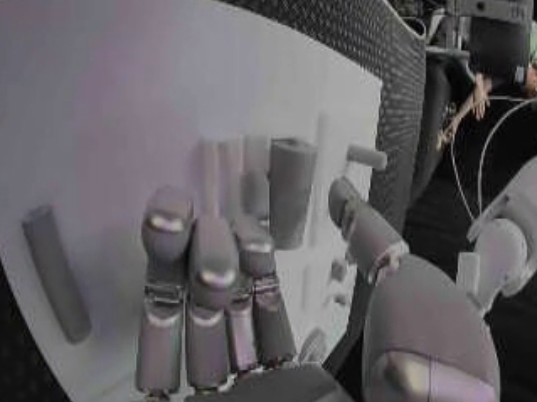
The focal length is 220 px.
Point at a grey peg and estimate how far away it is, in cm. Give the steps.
Pixel: (288, 190)
Edges: (270, 193), (310, 195)
Apparent span = √((310 − 270)² + (195 − 193)²) = 40 px
Actual span ≈ 2.7 cm
Depth = focal length × actual span ÷ apparent span = 220 × 2.7 ÷ 40 = 14.8 cm
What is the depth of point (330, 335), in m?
0.375
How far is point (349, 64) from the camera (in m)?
0.206
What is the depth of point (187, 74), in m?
0.096
